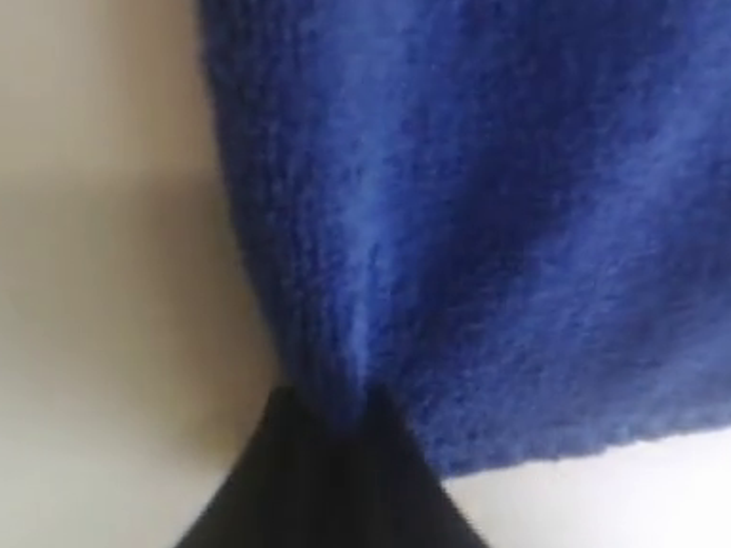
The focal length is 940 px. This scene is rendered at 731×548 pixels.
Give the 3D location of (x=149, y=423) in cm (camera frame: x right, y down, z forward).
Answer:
(-2.7, 1.9, 11.8)

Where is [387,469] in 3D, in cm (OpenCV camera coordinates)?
(0.2, 2.0, 9.7)

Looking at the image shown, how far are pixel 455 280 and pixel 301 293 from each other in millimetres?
20

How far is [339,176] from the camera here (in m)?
0.107

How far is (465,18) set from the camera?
0.106 m

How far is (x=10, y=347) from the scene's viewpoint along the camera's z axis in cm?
10.8

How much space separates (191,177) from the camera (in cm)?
10.4

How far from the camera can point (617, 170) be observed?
0.117 meters

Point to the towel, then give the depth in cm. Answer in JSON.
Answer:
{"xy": [575, 124], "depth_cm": 11.3}

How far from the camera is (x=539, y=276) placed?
0.397 feet

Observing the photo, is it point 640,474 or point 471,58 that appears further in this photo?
point 640,474

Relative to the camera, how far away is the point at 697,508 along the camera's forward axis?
0.152 metres

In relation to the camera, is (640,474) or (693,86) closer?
(693,86)

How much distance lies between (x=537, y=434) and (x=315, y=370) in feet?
0.119

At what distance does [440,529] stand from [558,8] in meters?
0.059

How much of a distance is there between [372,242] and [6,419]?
0.159 feet

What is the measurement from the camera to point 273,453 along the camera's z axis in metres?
0.099
